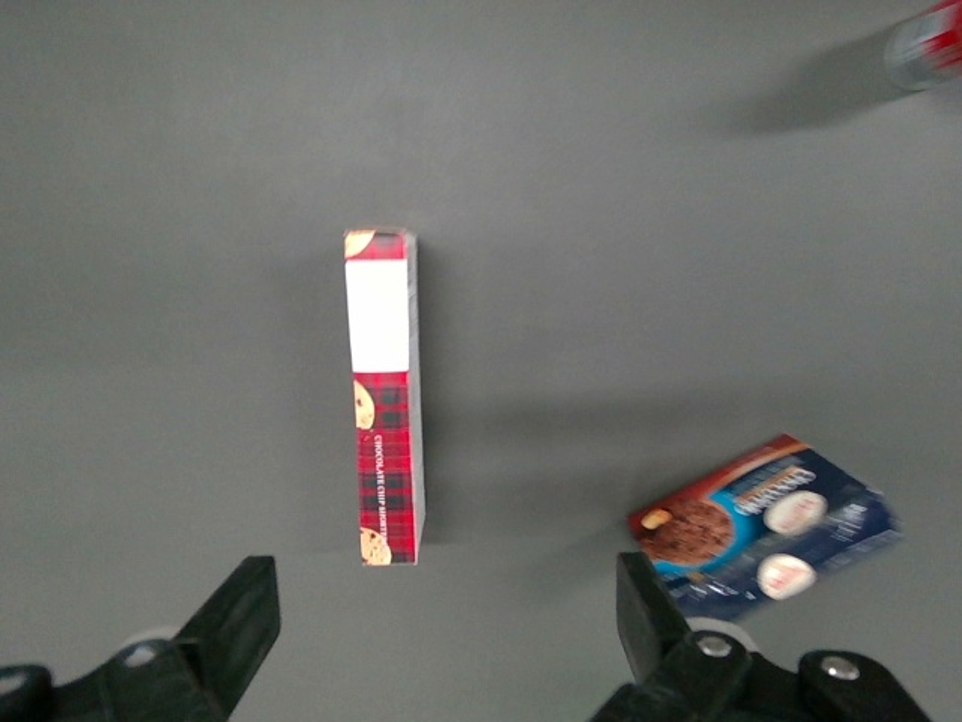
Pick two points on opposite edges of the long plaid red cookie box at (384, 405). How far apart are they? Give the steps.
Actual size ≈ 23.9 cm
Endpoints: (379, 228), (390, 562)
Size in the image = √((390 - 379)² + (562 - 228)²) = 334 px
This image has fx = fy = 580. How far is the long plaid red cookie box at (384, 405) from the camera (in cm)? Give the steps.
Depth = focal length × actual size / size in the image = 580 × 23.9 / 334 = 41.5 cm
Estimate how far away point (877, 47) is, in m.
0.426
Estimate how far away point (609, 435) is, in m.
0.487
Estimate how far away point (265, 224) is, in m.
0.450
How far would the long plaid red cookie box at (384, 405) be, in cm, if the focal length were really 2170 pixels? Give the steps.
Depth = focal length × actual size / size in the image = 2170 × 23.9 / 334 = 155.3 cm
